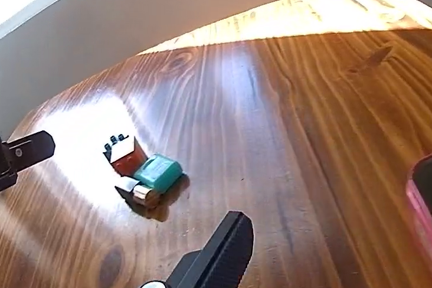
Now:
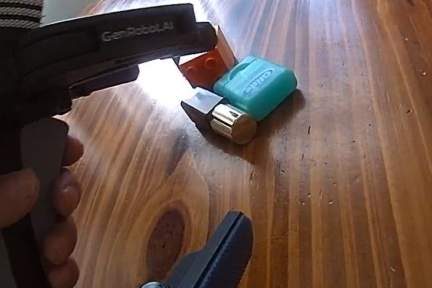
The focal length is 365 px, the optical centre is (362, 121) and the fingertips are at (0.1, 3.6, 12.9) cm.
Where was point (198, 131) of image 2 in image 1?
[126, 203]
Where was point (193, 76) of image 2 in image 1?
[121, 169]
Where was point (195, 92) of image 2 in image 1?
[122, 179]
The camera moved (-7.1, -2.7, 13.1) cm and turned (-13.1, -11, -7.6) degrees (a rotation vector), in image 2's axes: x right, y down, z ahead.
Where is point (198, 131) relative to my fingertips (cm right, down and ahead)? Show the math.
Match in image 1: (126, 203)
Lens distortion: too large to triangulate
Depth by eye ≈ 22.3 cm
Right of the camera ≈ -10.8 cm
Down from the camera ≈ 0.7 cm
From the fingertips = (right, down, depth) - fingertips = (-10.8, 0.7, 22.3) - (0.1, 3.6, 12.9) = (-10.9, -2.9, 9.4) cm
Between the fingers? no
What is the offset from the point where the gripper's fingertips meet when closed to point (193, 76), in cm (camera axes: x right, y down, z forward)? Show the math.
Match in image 1: (121, 169)
Lens distortion: too large to triangulate
Depth by eye ≈ 23.1 cm
Right of the camera ≈ -11.6 cm
Down from the camera ≈ -3.1 cm
From the fingertips = (right, down, depth) - fingertips = (-11.6, -3.1, 23.1) - (0.1, 3.6, 12.9) = (-11.7, -6.7, 10.2) cm
Between the fingers? no
